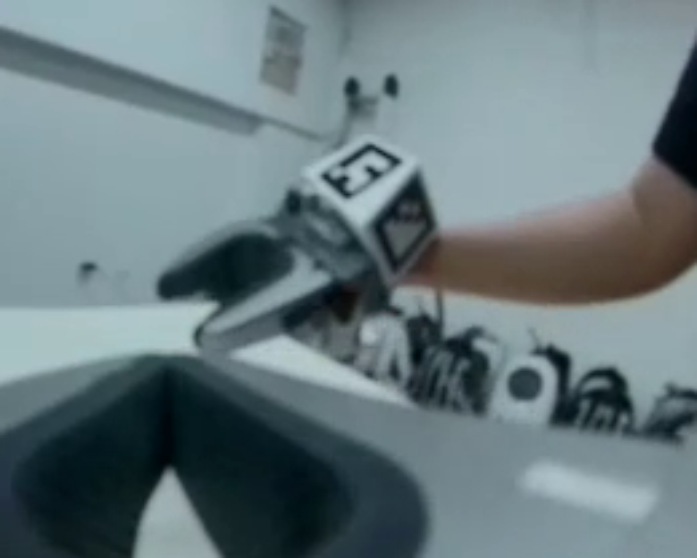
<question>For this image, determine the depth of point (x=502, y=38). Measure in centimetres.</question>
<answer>The camera is 254.0 cm from point (x=502, y=38).</answer>
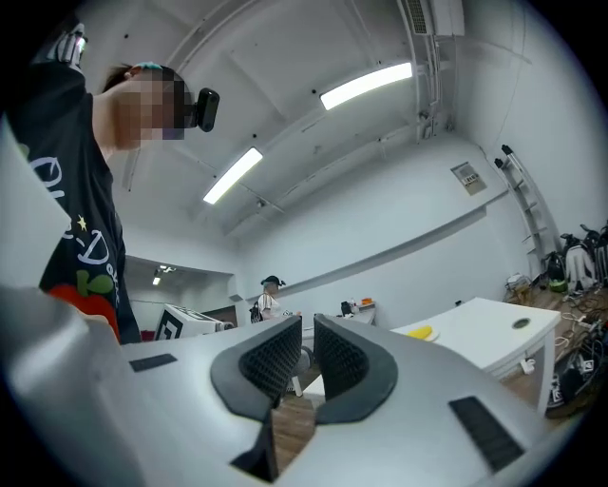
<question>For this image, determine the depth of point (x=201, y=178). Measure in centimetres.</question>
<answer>The camera is 217.7 cm from point (x=201, y=178).</answer>
